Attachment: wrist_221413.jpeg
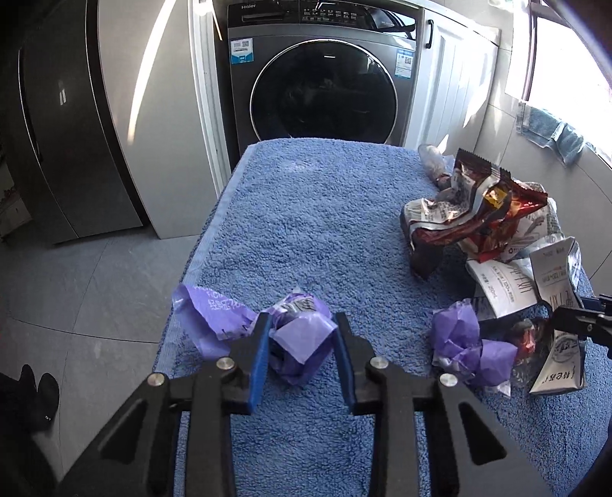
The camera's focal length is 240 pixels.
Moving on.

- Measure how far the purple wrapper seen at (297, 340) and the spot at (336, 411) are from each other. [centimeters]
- Roughly 6 centimetres
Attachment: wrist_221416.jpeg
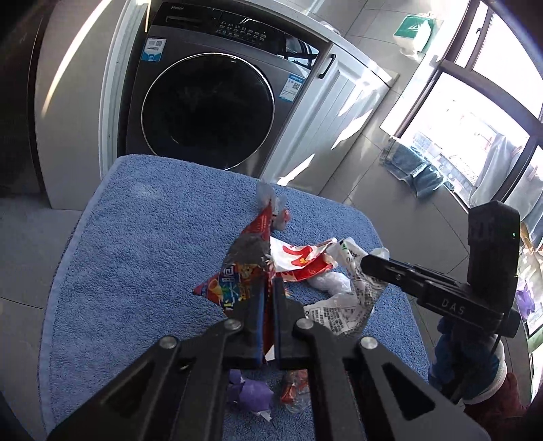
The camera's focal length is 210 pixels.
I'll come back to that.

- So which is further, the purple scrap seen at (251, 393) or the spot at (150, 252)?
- The spot at (150, 252)
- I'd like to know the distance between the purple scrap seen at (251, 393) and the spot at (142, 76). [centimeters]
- Roughly 80 centimetres
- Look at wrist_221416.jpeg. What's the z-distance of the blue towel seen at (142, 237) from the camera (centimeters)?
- Roughly 22 centimetres
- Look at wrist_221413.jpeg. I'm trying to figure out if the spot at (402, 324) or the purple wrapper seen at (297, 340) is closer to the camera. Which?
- The purple wrapper seen at (297, 340)
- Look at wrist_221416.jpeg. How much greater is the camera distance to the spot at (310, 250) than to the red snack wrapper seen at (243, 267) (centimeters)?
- Roughly 16 centimetres
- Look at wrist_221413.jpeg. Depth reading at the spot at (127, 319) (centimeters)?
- Roughly 63 centimetres
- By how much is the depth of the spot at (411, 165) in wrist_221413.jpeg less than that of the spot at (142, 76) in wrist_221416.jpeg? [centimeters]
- 13 centimetres
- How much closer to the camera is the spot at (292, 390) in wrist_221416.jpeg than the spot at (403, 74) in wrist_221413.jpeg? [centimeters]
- 41 centimetres
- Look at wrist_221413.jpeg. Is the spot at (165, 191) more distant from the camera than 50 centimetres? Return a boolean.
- True
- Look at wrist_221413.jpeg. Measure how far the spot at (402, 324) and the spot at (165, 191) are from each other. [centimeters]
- Roughly 85 centimetres
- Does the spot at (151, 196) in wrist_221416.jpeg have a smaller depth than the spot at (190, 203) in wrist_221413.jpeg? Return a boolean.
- True
